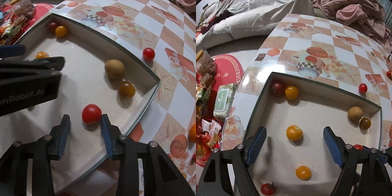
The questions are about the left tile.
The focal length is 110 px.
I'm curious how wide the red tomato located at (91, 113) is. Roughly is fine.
Approximately 23 mm

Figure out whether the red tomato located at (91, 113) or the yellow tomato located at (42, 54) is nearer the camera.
The red tomato

